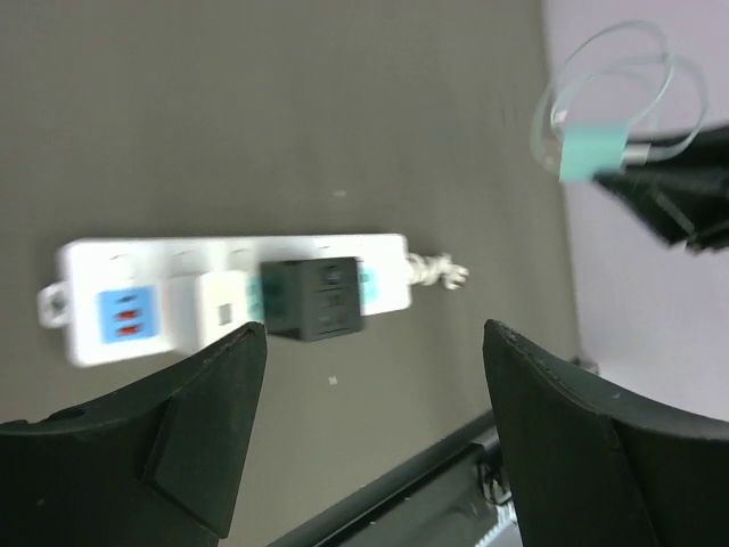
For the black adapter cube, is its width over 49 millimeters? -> yes
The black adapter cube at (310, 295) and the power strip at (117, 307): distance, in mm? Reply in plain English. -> The actual distance between the black adapter cube at (310, 295) and the power strip at (117, 307) is close to 125 millimeters.
